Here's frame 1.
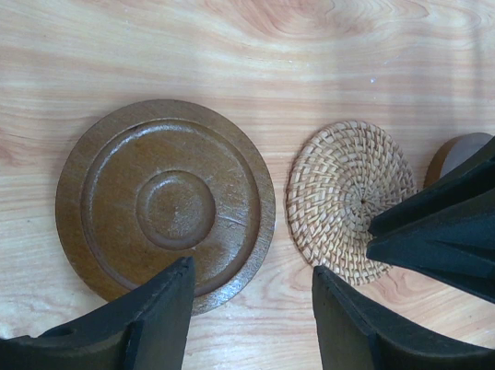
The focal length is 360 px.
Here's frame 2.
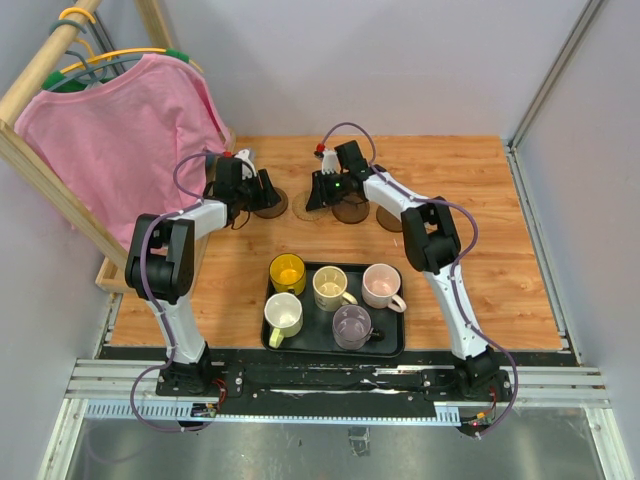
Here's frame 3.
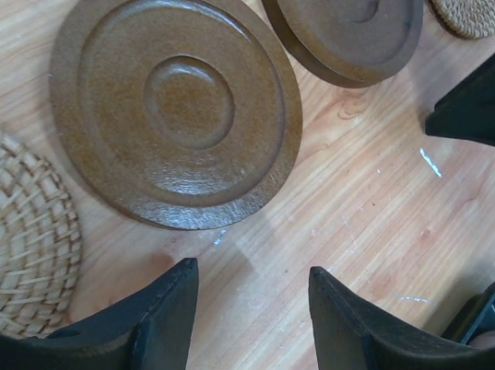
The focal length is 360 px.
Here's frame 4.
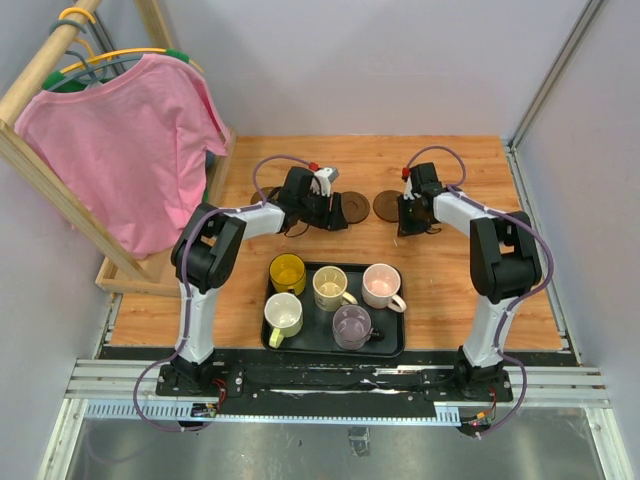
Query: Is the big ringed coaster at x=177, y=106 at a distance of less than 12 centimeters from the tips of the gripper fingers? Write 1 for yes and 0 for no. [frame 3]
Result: 1
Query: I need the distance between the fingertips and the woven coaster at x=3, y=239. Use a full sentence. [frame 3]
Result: Distance from the claw tips to the woven coaster at x=3, y=239 is estimated at 9.2 centimeters.
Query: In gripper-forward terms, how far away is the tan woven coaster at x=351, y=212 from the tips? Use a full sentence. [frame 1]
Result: The forward offset of the tan woven coaster at x=351, y=212 from the gripper's fingertips along the approach axis is 7.6 centimeters.
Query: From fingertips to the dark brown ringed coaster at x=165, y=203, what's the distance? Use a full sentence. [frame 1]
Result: The gap from the gripper tips to the dark brown ringed coaster at x=165, y=203 is around 6.2 centimeters.
